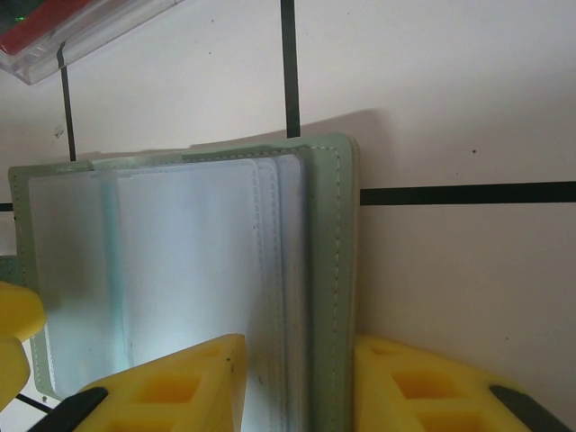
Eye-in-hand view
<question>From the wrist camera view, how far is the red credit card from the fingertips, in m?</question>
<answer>around 0.133 meters</answer>
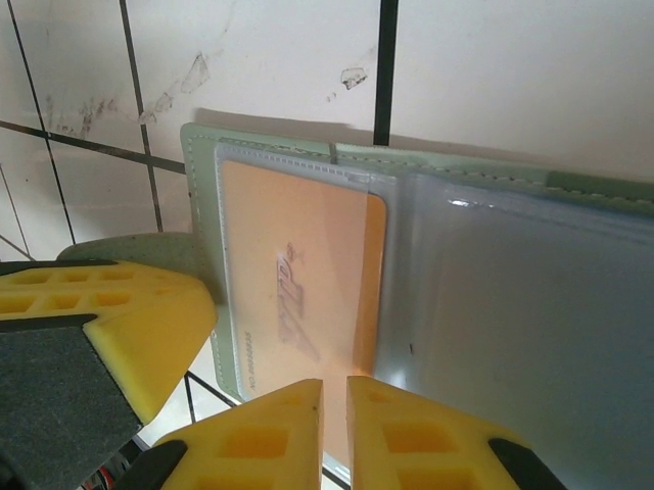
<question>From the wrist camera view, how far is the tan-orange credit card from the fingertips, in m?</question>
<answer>around 0.039 meters</answer>
